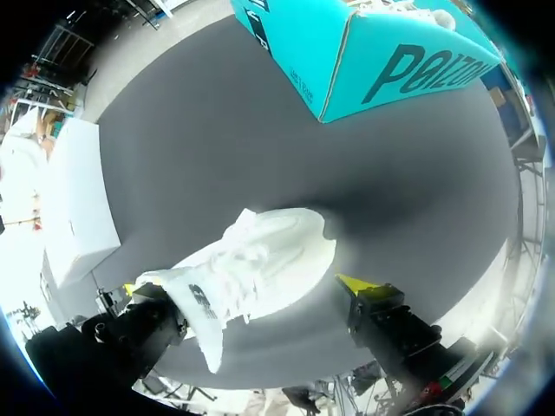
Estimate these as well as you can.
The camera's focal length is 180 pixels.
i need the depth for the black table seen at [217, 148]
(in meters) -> 0.213 m
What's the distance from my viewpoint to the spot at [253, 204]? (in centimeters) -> 21.3 cm
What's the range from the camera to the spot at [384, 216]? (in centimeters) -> 19.4 cm
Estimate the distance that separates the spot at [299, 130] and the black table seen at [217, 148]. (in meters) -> 0.103 m
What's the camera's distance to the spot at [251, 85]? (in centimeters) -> 20.1 cm
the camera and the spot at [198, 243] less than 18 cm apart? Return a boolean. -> False
